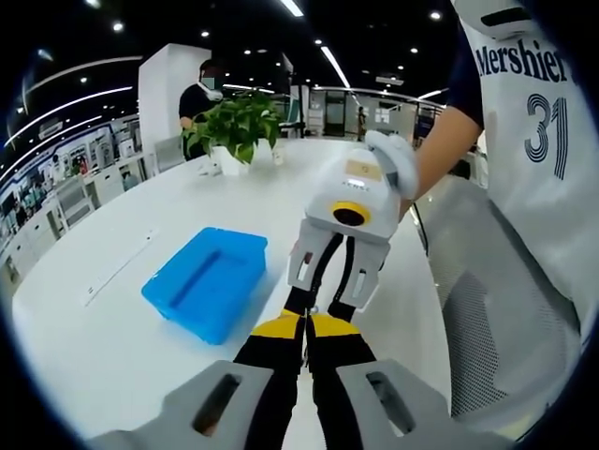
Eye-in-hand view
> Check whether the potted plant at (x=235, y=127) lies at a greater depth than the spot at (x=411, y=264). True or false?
True
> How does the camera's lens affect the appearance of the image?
The image has a wide-angle, fisheye appearance, with curved lines and dark corners.
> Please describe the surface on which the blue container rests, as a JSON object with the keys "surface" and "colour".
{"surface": "table", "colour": "white"}
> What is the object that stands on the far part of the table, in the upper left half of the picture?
It is a leafy green plant in a white pot.
